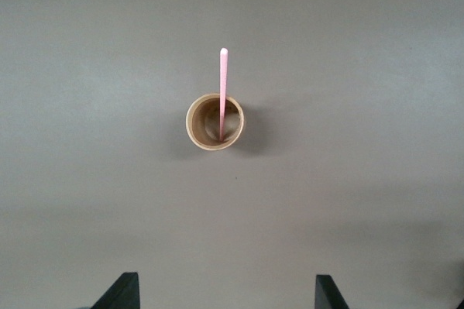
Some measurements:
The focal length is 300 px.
gripper pushed 10 cm where it points... still short of the cup? (yes/no)
Answer:
Yes
Which direction and how far sideways to align the fingertips with the cup?
Answer:
Left: 6.6 cm
Seen from my wrist camera, is the cup above or below my line, and how far?
Answer:
Up: 8.3 cm
